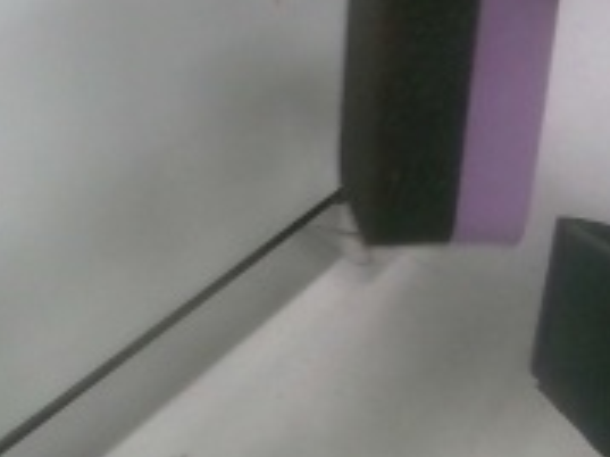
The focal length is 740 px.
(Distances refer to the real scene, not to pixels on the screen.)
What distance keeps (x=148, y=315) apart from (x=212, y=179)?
0.043 metres

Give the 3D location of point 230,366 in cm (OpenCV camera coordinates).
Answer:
(-2.3, 4.1, 22.1)

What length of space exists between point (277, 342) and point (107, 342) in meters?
0.065

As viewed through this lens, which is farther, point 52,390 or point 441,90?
point 52,390

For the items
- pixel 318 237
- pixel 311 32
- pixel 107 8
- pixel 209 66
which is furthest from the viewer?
pixel 318 237

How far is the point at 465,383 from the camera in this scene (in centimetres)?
23.5

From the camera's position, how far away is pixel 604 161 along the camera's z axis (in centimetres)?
33.3

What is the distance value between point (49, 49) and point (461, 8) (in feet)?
0.332

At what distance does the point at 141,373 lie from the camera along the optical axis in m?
0.213

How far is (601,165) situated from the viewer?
1.082ft

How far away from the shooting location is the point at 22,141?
0.543 ft

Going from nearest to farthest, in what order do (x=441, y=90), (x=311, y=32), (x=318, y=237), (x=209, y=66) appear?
(x=441, y=90) < (x=209, y=66) < (x=311, y=32) < (x=318, y=237)

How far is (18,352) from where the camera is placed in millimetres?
163

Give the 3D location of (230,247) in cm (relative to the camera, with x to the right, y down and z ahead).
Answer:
(-2.2, 0.5, 21.1)

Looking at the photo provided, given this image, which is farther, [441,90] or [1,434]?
[1,434]

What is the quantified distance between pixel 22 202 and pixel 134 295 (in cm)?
3.9

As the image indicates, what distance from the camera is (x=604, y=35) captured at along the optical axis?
41.4 cm

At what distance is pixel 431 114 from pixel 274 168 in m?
0.106

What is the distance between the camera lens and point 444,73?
0.122m

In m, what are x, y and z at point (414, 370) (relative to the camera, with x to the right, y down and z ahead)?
(0.031, 0.042, 0.235)

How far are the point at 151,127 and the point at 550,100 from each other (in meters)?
0.226

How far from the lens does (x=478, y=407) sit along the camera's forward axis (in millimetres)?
230

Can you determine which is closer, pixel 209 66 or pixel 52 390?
pixel 52 390
